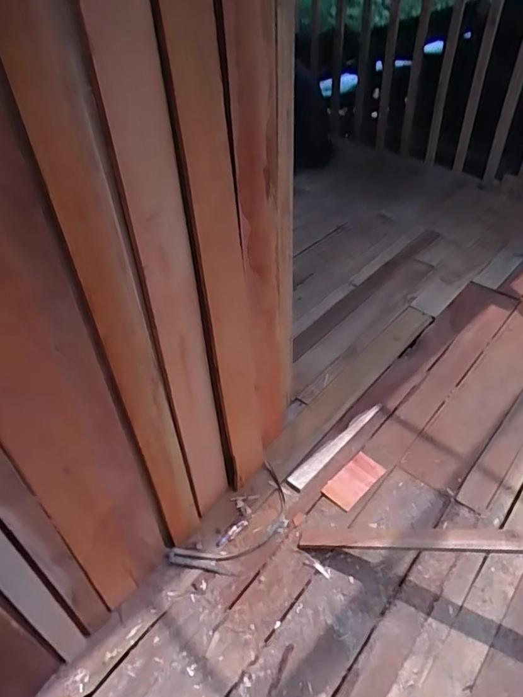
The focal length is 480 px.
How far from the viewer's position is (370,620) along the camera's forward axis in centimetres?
125.7

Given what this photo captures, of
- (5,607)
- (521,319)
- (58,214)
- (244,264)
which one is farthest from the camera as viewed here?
(521,319)

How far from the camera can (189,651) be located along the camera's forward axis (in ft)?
4.00

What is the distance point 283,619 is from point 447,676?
0.41 m

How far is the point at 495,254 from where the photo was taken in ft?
7.38

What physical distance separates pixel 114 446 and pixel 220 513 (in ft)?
1.87

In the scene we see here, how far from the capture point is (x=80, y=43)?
2.322 ft

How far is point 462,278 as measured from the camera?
2.14 m

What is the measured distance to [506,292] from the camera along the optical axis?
205.7 centimetres

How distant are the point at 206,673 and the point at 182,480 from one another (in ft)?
1.52

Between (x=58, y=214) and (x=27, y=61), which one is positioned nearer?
(x=27, y=61)

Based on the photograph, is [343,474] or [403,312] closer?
[343,474]

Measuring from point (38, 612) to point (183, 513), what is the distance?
0.41 meters

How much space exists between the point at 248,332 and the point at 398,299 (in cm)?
97.2

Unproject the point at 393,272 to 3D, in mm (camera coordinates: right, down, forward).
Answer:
(611, -352, 2234)

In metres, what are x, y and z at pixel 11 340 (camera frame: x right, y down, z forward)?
(-0.387, -0.012, 0.745)

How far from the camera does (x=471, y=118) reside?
223.5cm

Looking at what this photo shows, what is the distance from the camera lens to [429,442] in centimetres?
162.7

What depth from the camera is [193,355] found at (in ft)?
3.46

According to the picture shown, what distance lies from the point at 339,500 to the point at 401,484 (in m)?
0.20

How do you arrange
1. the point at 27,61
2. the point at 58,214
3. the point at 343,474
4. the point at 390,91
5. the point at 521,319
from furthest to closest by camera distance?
the point at 390,91
the point at 521,319
the point at 343,474
the point at 58,214
the point at 27,61

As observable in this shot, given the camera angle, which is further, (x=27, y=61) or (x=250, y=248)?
(x=250, y=248)

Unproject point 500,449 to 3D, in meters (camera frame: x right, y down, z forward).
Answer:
(0.777, 0.329, 1.569)
